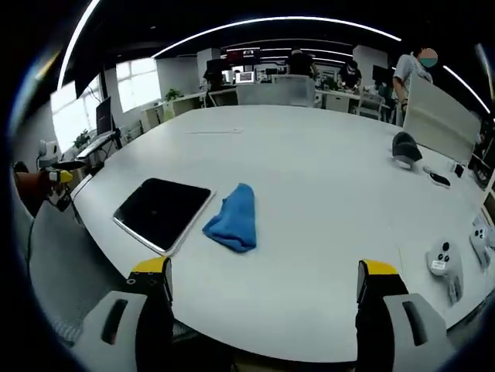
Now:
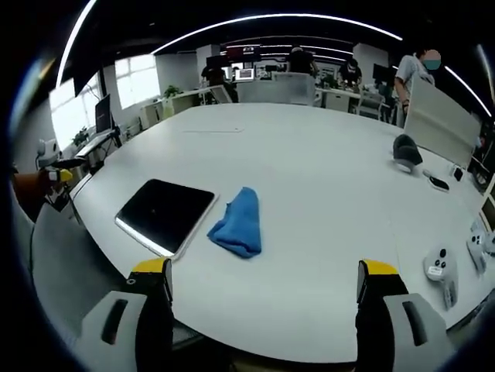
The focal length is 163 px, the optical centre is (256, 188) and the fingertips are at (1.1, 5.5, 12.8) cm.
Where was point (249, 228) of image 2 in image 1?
[244, 223]
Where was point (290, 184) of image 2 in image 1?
[287, 182]
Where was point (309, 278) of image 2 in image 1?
[307, 275]
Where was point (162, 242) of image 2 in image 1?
[158, 238]
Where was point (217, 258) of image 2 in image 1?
[212, 253]
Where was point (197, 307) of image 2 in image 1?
[195, 305]
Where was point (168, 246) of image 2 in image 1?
[163, 242]
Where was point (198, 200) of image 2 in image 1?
[194, 197]
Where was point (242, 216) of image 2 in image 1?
[237, 212]
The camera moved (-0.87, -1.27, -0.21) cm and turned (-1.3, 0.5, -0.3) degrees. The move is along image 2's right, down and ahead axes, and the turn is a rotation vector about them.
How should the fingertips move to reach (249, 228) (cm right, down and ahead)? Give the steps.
In image 1: (244, 223)
Lens distortion: small
Without the rotation = (244, 223) rotated by (1.3, -0.5, 0.3) degrees = (242, 219)
Disparity in y = 219 - 228 = -9 px, too small to triangulate
Depth ≈ 23.3 cm
Right of the camera = (x - centre x) · depth / focal length = (249 - 256) · 23.3 / 163 = -1.0 cm
Down from the camera = (y - centre y) · depth / focal length = (228 - 188) · 23.3 / 163 = 5.7 cm
From the fingertips = (right, down, depth) - fingertips = (-1.0, 5.7, 23.3) - (1.1, 5.5, 12.8) = (-2.1, 0.2, 10.5) cm
Is that point where the fingertips would close? no
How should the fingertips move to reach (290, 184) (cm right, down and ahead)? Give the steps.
In image 1: (287, 182)
Lens distortion: small
Without the rotation = (287, 182) rotated by (1.3, -0.5, 0.3) degrees = (286, 178)
Disparity in y = 178 - 184 = -6 px, too small to triangulate
Depth ≈ 33.7 cm
Right of the camera = (x - centre x) · depth / focal length = (290 - 256) · 33.7 / 163 = 7.0 cm
Down from the camera = (y - centre y) · depth / focal length = (184 - 188) · 33.7 / 163 = -0.8 cm
From the fingertips = (right, down, depth) - fingertips = (7.0, -0.8, 33.7) - (1.1, 5.5, 12.8) = (5.9, -6.3, 20.9) cm
Is that point where the fingertips would close? no
